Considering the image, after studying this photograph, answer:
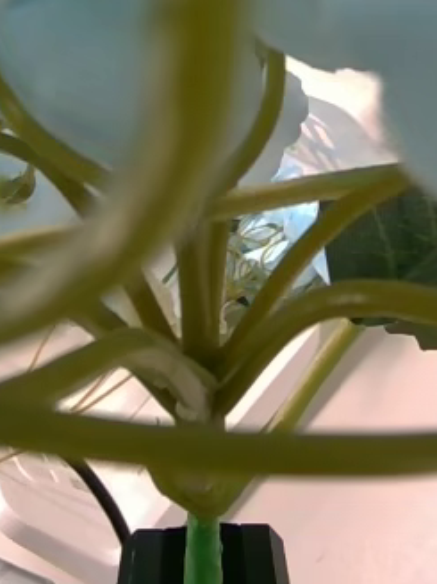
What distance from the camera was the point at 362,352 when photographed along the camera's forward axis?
19.78 inches

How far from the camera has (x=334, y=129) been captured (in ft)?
1.623

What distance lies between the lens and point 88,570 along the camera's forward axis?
1.592ft

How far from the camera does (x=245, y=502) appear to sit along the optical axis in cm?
50.3

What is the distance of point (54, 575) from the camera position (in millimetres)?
581

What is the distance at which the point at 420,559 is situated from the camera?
1.361 feet

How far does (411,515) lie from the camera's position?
0.429 m

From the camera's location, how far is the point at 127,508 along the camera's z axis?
1.761ft
